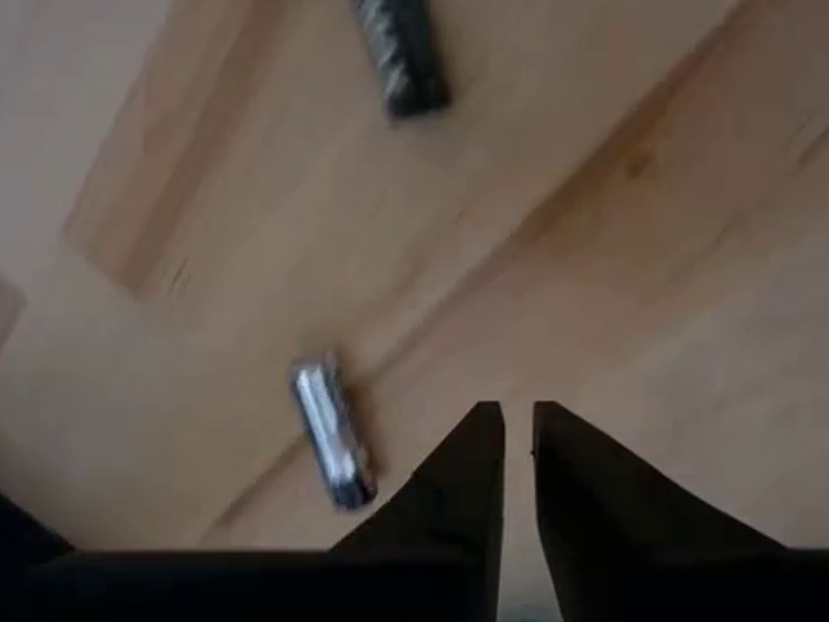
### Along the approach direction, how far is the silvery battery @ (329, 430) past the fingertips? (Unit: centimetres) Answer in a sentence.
For the fingertips to be even with the silvery battery @ (329, 430), the arm must advance 5.4 centimetres.

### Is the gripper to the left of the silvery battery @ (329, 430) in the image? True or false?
False

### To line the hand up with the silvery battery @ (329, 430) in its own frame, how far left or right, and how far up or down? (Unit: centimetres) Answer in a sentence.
To line the gripper up with the silvery battery @ (329, 430) in its own frame, it should move 5.0 centimetres left and 3.2 centimetres down.

